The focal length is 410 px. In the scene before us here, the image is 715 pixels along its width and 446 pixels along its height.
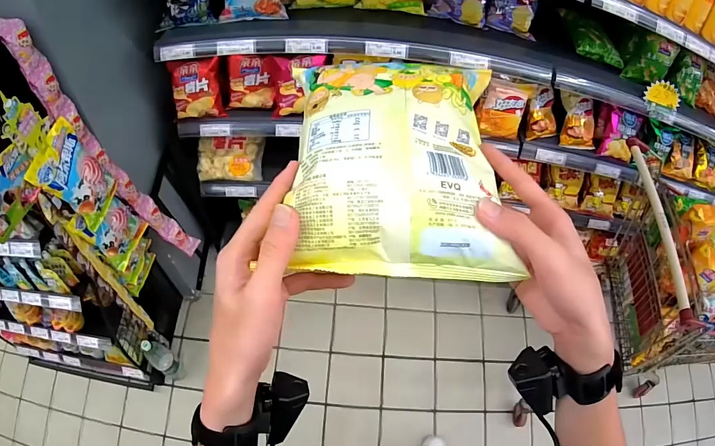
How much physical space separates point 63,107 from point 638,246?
1576 millimetres

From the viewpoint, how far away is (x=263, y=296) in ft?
0.833

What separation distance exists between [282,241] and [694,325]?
0.861 meters

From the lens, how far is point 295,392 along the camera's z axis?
0.322 meters

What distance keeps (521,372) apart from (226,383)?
224 millimetres

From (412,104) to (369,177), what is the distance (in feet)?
0.235

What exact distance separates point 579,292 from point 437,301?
1437 mm

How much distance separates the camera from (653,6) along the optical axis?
68.5 centimetres

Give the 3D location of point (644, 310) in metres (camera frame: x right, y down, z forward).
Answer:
(0.851, 0.219, 0.983)

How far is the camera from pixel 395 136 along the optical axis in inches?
11.03

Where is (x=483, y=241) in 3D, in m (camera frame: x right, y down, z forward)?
(0.083, 0.011, 0.265)

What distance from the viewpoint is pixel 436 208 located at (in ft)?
0.866

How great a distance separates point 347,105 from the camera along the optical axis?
0.306 m

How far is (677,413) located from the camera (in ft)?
4.633

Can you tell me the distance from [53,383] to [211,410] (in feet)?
5.465

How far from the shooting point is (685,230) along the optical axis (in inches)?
33.04

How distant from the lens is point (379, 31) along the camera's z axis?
102.0 cm

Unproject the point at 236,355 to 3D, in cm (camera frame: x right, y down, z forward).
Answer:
(-8.1, 8.6, 25.5)
